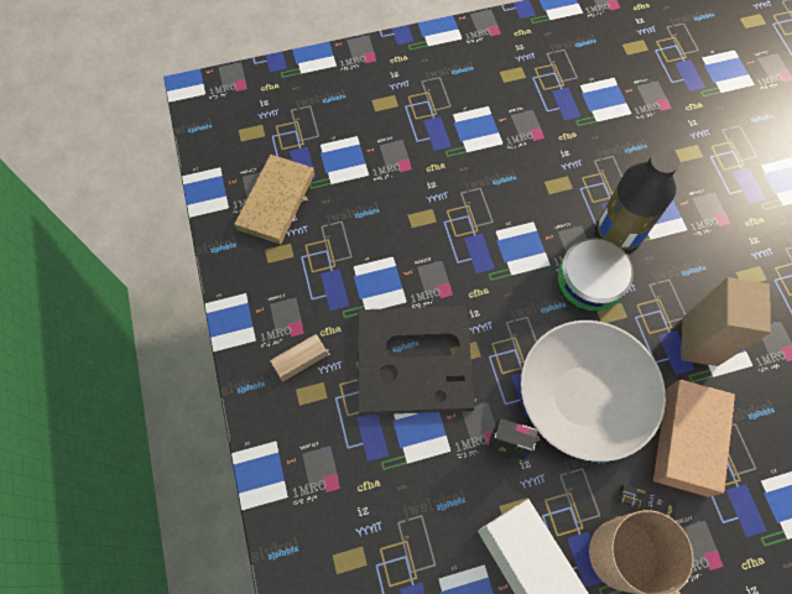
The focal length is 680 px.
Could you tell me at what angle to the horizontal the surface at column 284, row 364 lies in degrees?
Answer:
1
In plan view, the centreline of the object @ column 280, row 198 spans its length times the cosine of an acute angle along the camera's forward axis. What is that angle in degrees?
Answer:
22
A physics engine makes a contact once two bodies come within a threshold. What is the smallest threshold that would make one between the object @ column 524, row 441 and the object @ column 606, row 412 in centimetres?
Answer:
0.6
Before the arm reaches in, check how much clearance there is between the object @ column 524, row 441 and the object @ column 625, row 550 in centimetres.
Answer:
10.4
